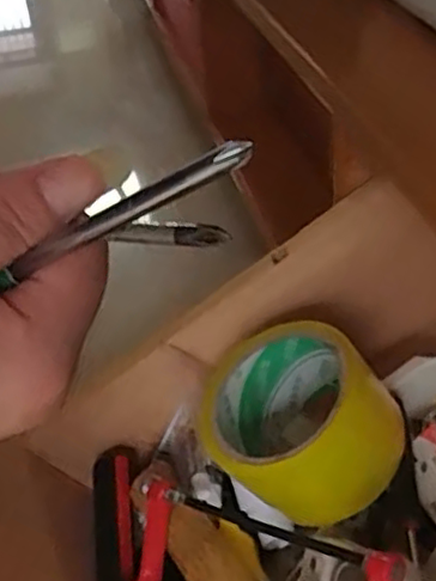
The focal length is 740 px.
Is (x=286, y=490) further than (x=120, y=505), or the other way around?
(x=120, y=505)

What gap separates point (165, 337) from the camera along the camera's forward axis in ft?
1.569

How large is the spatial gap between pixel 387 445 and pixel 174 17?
42.47 inches

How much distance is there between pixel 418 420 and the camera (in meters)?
0.464

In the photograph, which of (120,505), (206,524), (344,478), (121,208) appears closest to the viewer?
(121,208)

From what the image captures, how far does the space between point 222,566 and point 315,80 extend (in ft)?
0.980

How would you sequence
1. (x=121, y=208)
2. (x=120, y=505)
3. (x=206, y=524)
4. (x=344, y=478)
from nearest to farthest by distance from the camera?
(x=121, y=208), (x=344, y=478), (x=206, y=524), (x=120, y=505)

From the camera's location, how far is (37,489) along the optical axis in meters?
0.492

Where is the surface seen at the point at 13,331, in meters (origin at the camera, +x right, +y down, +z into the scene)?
(-0.051, 0.010, 0.183)

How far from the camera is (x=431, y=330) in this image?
505 mm

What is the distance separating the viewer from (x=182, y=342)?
478 millimetres

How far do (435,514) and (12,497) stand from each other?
260 millimetres

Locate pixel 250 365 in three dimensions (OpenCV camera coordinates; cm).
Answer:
(1.9, 4.4, 43.2)

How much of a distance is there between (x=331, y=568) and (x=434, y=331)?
0.197 meters

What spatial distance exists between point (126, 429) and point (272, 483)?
151 millimetres

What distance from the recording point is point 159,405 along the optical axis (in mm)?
506

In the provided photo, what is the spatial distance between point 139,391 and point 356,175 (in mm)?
202

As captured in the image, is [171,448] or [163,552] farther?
[171,448]

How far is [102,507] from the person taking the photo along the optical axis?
495 mm

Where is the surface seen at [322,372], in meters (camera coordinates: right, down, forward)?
(0.063, 0.049, 0.439)

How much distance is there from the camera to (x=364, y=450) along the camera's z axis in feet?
1.305

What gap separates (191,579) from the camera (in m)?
0.417
